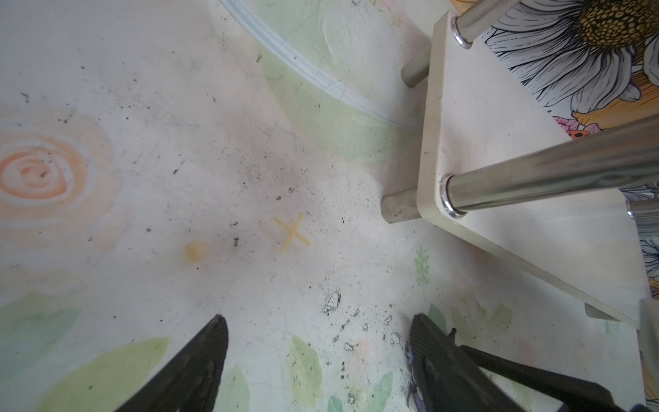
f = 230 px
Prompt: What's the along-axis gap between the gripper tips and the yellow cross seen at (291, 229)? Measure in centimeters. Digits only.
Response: 8.4

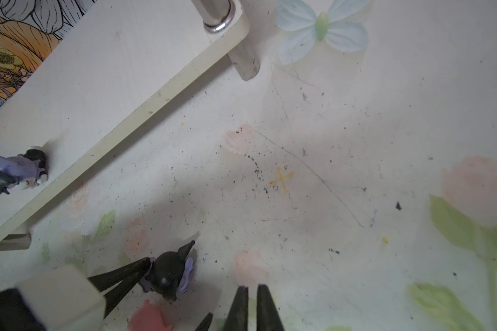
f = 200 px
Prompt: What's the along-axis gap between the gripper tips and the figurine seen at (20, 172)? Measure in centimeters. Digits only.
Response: 13.3

